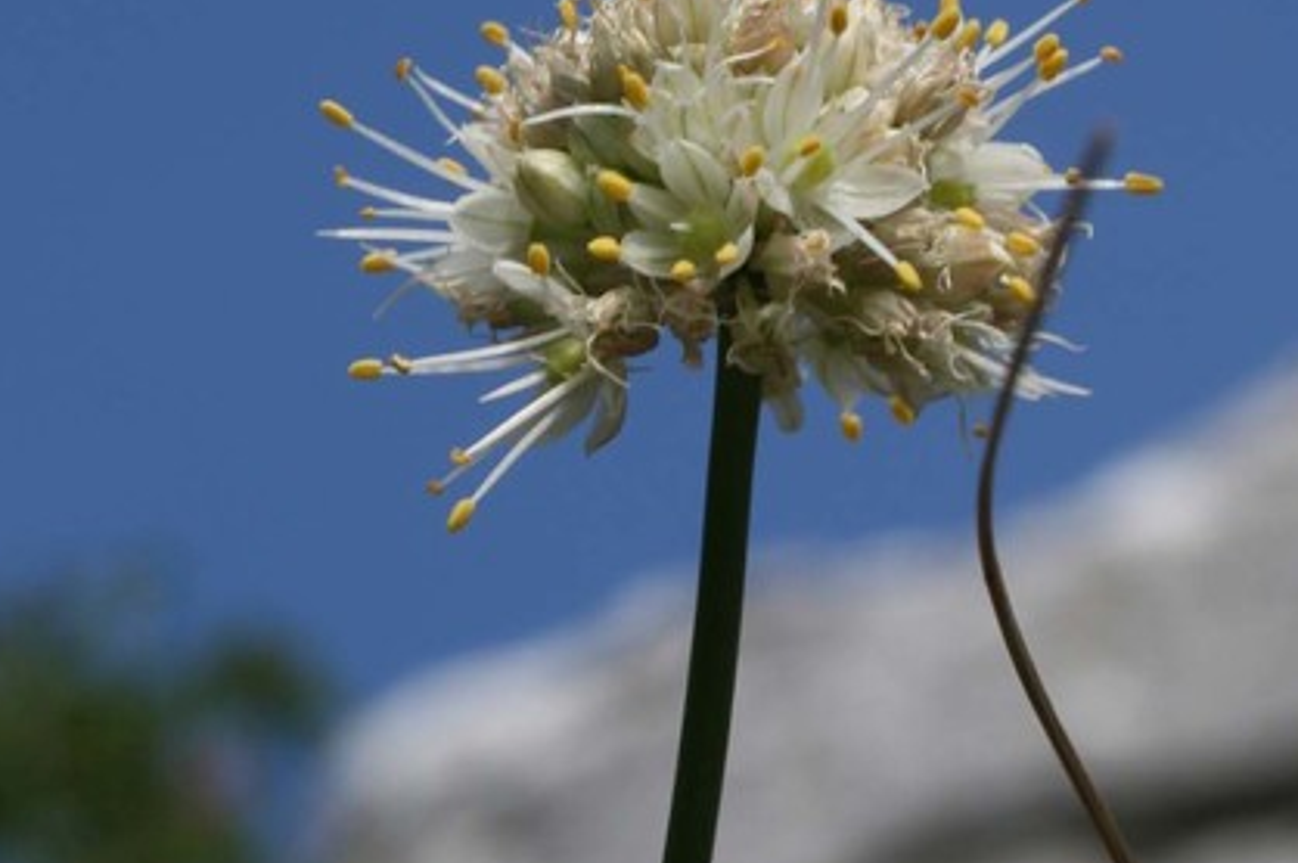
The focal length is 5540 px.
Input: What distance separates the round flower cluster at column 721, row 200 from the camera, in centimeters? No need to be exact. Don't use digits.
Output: Twenty-five centimetres.
